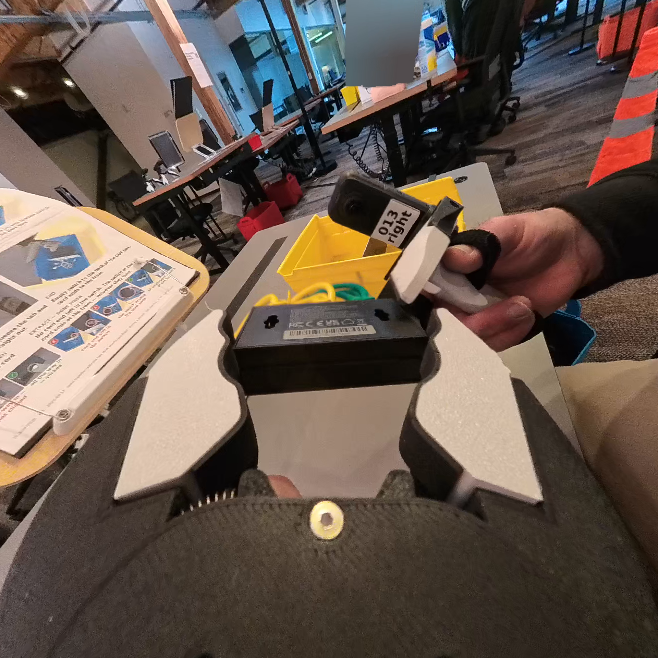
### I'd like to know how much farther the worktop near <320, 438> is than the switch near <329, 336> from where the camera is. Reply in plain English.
The worktop near <320, 438> sits 23.0 cm further back.

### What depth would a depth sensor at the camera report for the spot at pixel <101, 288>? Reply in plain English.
I'd say 36.6 cm.

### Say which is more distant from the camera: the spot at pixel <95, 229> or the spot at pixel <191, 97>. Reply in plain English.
The spot at pixel <191, 97> is the farther one.

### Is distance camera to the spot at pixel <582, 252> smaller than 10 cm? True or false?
False

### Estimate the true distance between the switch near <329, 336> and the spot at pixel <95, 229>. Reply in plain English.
Looks like 47.0 cm.

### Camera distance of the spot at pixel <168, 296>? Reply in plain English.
Depth: 38.8 cm.

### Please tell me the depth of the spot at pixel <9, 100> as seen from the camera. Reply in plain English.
It's 499.2 cm away.

